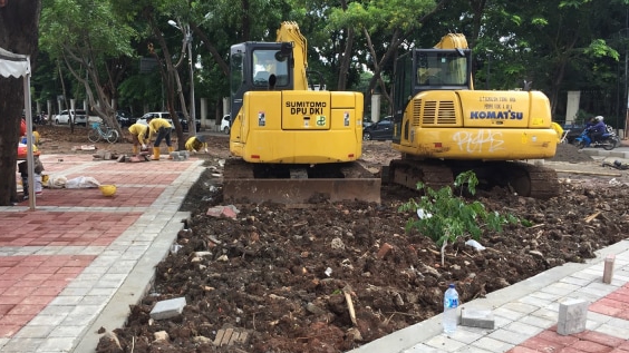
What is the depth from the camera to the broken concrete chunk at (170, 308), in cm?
398.2
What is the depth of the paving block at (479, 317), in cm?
394.9
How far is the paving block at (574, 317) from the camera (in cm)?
379.3
